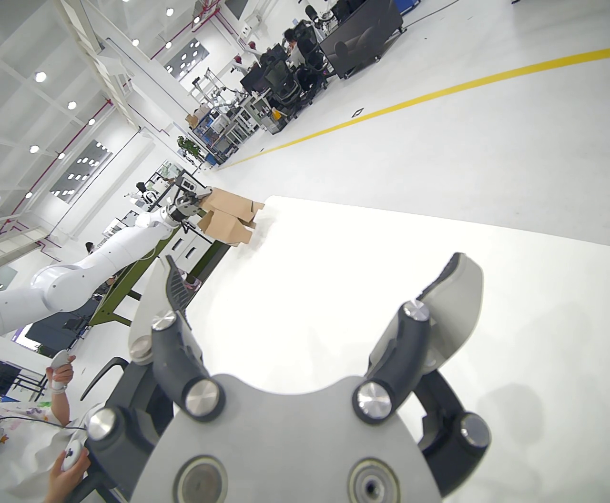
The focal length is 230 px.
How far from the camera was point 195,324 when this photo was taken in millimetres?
642

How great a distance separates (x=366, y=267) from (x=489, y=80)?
1873 millimetres

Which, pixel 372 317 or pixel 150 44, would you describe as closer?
pixel 372 317

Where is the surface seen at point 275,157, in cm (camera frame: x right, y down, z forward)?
(-42.7, -120.9, 336.2)

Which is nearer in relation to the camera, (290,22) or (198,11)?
(290,22)

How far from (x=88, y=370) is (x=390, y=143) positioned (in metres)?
3.980

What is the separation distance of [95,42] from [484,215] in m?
5.758

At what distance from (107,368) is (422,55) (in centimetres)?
344.2

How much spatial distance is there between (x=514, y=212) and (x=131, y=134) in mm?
6672

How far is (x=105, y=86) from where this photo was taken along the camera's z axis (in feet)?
13.890

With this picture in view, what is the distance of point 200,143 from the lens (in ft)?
15.736

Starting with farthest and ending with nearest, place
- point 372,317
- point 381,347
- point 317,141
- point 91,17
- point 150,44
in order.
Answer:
point 150,44
point 91,17
point 317,141
point 372,317
point 381,347

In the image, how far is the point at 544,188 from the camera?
0.808 m

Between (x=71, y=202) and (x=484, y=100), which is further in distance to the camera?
(x=71, y=202)

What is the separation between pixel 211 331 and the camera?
563 millimetres

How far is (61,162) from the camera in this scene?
4.213 meters

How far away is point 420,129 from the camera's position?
1.568 meters

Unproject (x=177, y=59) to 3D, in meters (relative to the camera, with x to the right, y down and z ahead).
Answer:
(-3.137, -4.414, 5.265)

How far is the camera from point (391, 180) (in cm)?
145.4

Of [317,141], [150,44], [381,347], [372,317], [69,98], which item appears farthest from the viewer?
[150,44]

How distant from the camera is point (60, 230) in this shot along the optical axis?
4.100 meters

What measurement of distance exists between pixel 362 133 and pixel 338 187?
700mm

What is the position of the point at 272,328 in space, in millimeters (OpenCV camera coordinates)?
(-59, 171, 424)
